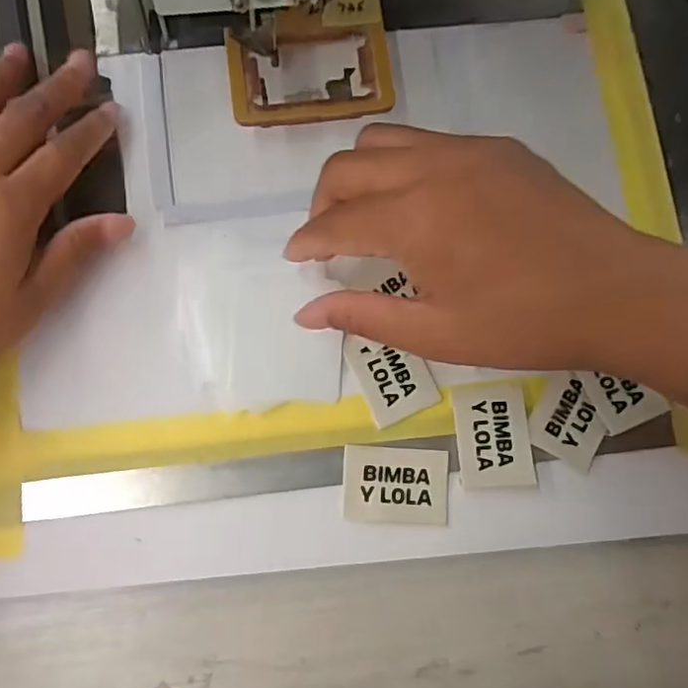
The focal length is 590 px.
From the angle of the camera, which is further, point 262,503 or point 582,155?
point 582,155

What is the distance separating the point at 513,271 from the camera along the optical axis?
0.207m

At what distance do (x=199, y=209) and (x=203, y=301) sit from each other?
0.052 meters

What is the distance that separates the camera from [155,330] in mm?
284

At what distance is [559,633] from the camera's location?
0.285 metres

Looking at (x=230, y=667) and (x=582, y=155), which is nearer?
(x=230, y=667)

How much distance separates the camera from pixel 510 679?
0.279 meters

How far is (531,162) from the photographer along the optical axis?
0.232 meters

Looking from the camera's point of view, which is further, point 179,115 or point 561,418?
point 179,115

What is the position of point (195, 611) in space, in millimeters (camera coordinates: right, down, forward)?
(-71, 129, 273)

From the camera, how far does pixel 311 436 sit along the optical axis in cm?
27.6

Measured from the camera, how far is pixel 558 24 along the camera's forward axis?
1.150 feet

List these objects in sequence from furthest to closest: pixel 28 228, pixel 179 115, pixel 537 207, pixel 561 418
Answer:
pixel 179 115, pixel 561 418, pixel 28 228, pixel 537 207

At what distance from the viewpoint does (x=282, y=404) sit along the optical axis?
280mm

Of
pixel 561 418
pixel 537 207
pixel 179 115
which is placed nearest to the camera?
pixel 537 207

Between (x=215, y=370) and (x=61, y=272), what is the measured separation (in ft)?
0.275

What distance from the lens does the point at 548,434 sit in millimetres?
285

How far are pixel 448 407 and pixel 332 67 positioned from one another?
0.196 m

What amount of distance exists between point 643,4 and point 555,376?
0.729 ft

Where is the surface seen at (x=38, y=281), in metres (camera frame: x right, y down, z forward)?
(-0.139, -0.028, 0.261)

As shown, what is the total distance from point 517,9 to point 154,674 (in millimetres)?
413

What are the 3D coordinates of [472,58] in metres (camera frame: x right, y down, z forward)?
(0.070, -0.156, 0.341)
